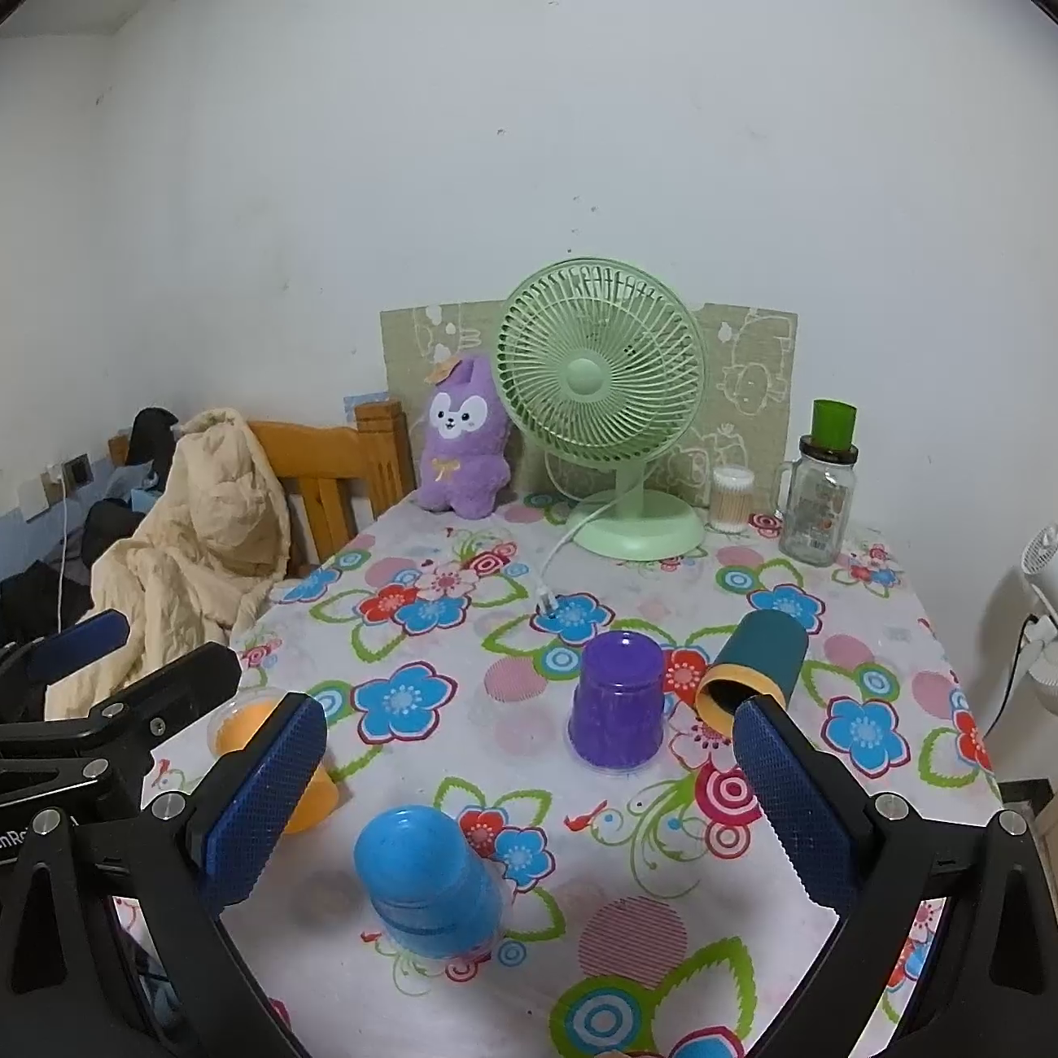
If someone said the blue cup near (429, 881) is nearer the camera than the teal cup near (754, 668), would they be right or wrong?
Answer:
right
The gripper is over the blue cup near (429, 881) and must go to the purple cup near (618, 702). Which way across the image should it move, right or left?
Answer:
right
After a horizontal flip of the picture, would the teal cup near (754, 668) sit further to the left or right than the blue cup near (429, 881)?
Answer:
left
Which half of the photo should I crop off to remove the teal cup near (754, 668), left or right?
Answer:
right
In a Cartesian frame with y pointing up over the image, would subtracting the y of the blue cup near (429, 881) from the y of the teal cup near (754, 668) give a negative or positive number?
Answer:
positive
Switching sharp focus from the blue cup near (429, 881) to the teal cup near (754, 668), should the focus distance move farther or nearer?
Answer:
farther
